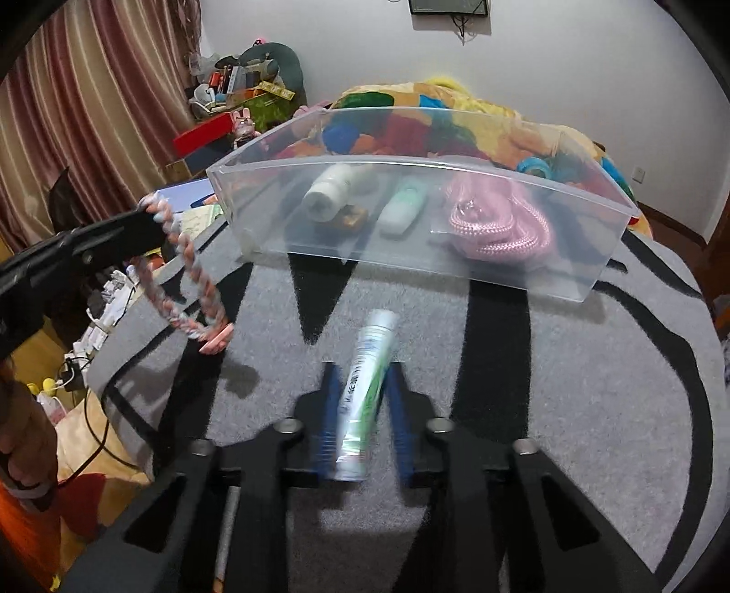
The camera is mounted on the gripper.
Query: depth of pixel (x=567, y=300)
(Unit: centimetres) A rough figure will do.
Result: 14 cm
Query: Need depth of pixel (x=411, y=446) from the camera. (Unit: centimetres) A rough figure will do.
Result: 7 cm
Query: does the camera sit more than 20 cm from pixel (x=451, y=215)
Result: No
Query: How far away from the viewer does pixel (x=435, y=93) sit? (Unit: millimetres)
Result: 610 mm
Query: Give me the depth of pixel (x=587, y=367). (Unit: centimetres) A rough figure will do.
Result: 11 cm
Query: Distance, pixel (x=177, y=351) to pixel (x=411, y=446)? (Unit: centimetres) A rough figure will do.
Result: 15 cm
